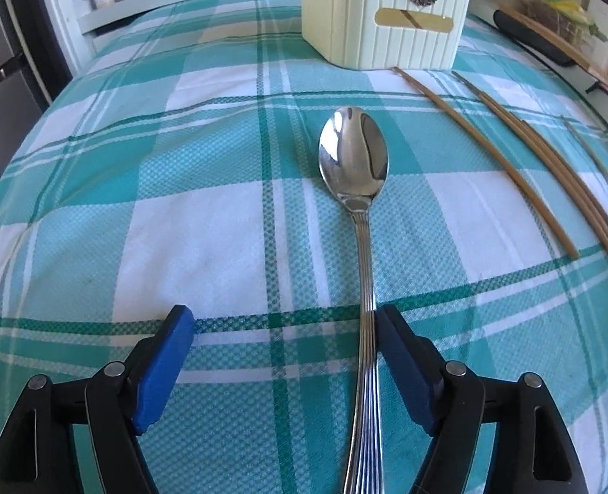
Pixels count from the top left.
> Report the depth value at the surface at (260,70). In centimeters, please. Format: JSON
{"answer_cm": 23.5}
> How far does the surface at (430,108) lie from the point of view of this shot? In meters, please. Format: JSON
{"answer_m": 0.212}
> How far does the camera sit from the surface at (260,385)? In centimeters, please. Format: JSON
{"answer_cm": 10.6}
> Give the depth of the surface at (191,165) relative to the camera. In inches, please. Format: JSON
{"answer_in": 6.6}
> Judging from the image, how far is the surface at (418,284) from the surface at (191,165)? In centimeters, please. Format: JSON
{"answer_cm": 14.6}
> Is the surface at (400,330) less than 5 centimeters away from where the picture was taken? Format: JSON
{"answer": false}
